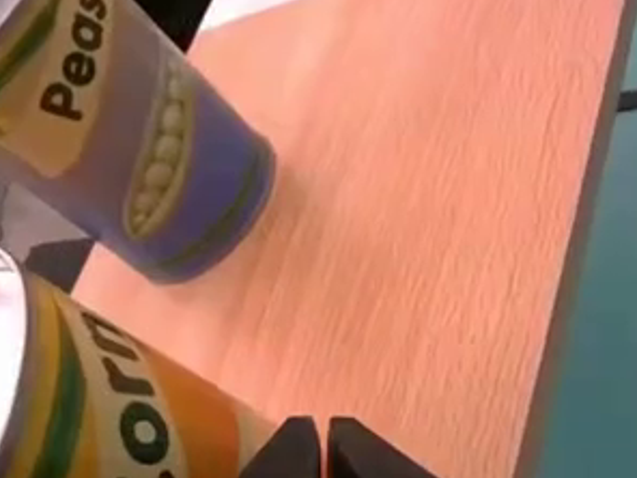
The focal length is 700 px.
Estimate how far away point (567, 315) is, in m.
0.158
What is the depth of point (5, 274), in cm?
10.5
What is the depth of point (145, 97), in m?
0.204
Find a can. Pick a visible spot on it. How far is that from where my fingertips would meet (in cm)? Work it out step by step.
Where the fingertips would meet: at (322, 447), depth ≈ 11.0 cm
Can: at (48, 74), depth ≈ 18.6 cm
Ahead = object depth − fingertip depth = 18.6 − 11.0 = 7.6 cm
Right of the fingertips ≈ -6.6 cm
Down from the fingertips ≈ -8.6 cm
Total distance = √(ahead² + right² + down²) = √(7.6² + (-6.6)² + (-8.6)²) = 13.2 cm
